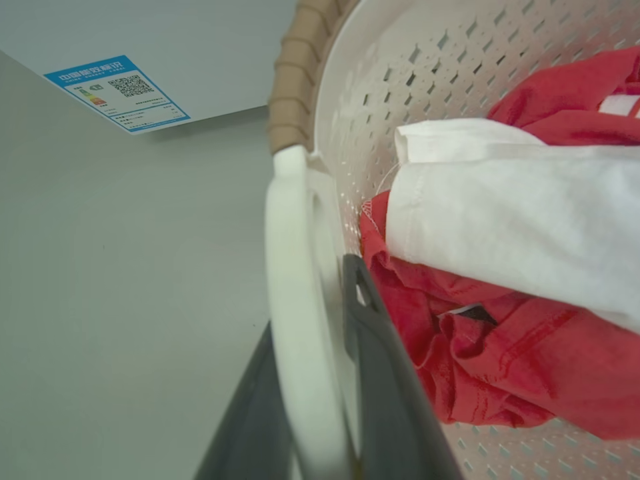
How far from the camera would you say the point at x=0, y=237 is (centimetres)?
=> Approximately 26.7 cm.
Need depth of the point at x=201, y=311 from the camera. Use centimetres.
=> Approximately 24.5 cm.
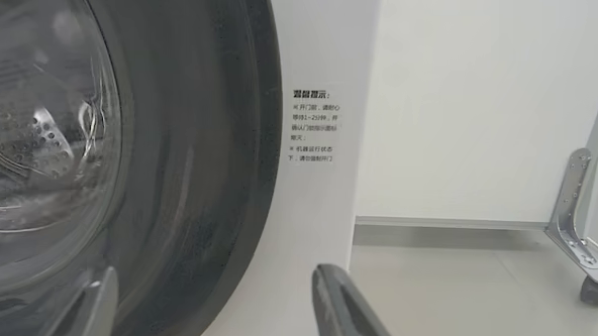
How far from the camera would you say the point at x=394, y=134 is (centimetres)?
=> Approximately 104.2 cm.
Need depth of the point at x=74, y=138 from the camera. Use centimetres.
=> Approximately 36.6 cm.
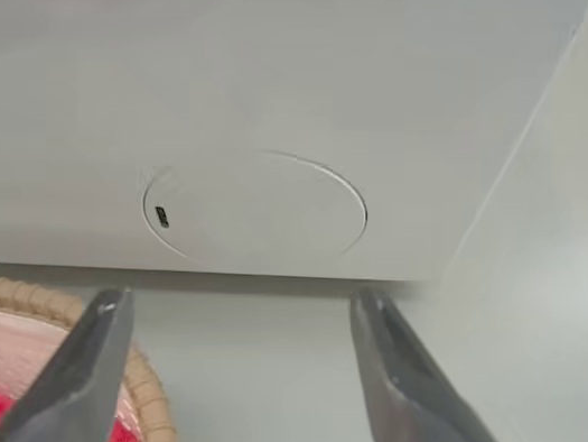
How far from the camera would you say the point at x=572, y=432 is (centimetres)?
=> Approximately 32.6 cm.
Need depth of the point at x=168, y=10 from the camera. Use centimetres.
=> Approximately 21.1 cm.
